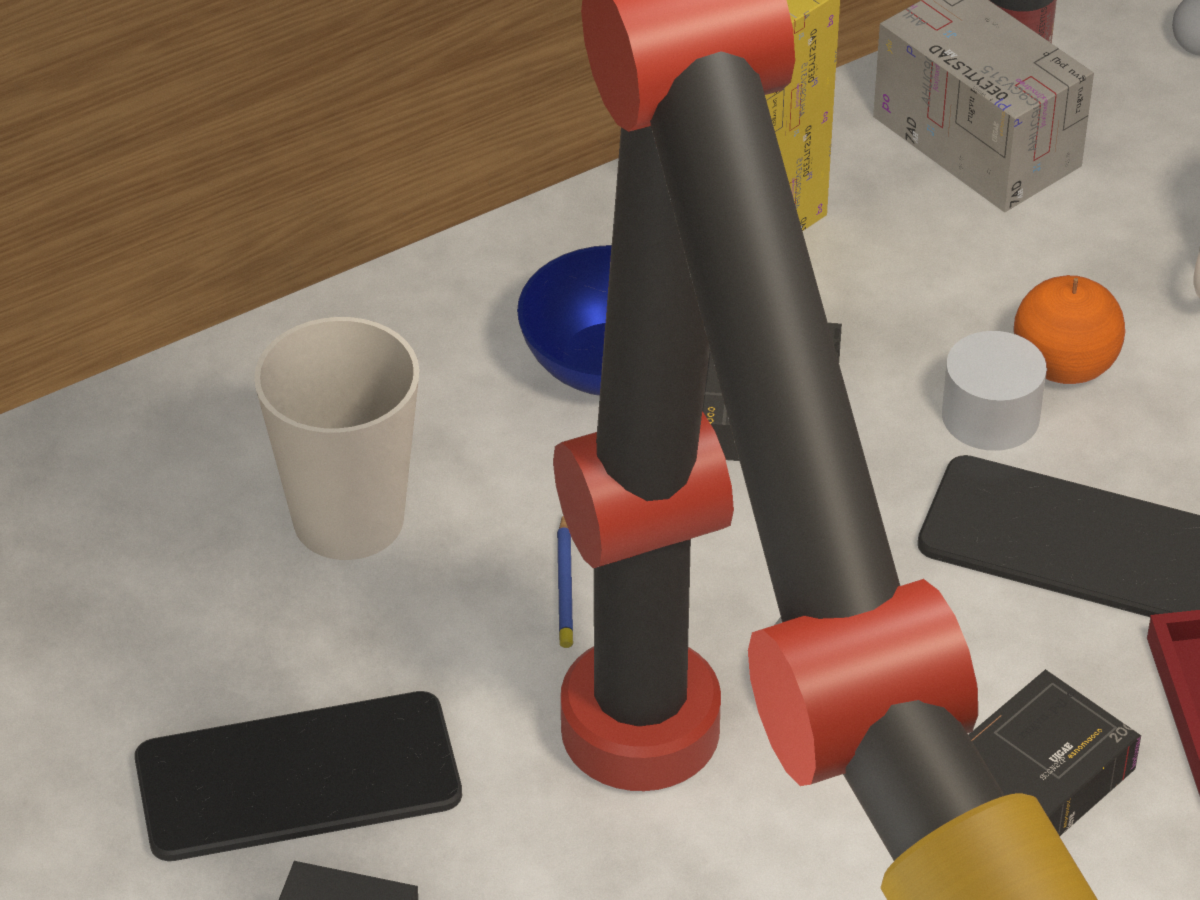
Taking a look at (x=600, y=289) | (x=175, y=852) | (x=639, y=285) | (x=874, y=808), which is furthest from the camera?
(x=600, y=289)

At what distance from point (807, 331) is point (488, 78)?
201.8 centimetres

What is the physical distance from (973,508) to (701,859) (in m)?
0.280

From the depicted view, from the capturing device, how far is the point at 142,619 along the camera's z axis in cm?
183.1

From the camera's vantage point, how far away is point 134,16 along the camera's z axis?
11.106ft

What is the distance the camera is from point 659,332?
1.509 m

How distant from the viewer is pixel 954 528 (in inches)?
73.40

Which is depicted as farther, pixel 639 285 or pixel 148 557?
pixel 148 557

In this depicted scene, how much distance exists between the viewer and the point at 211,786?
5.712 ft

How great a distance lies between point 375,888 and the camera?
1653 millimetres

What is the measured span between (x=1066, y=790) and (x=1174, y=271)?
42.7 centimetres

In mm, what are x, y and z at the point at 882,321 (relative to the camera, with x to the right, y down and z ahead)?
(165, -75, 1990)

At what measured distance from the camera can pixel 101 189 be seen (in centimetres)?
320.6

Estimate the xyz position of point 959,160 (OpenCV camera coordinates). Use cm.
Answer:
(21.7, -17.5, 206.6)

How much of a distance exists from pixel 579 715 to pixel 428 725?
8.4 cm

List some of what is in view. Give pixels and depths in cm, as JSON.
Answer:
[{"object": "phone", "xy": [296, 775], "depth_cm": 174.6}, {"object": "box", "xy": [1056, 749], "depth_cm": 173.0}]

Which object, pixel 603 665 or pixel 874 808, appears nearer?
pixel 874 808

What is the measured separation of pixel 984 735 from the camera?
1.736 m
